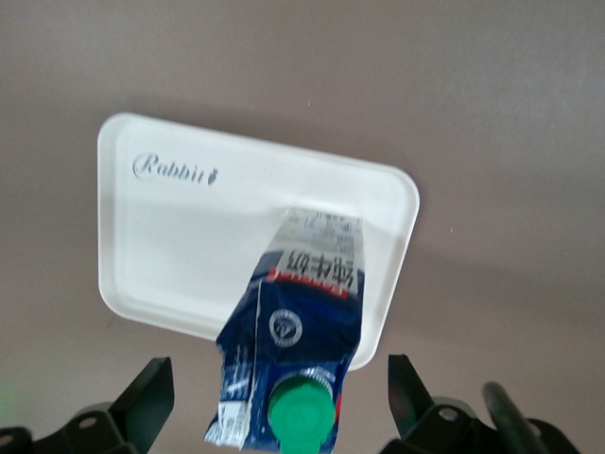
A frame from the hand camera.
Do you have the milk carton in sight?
Yes.
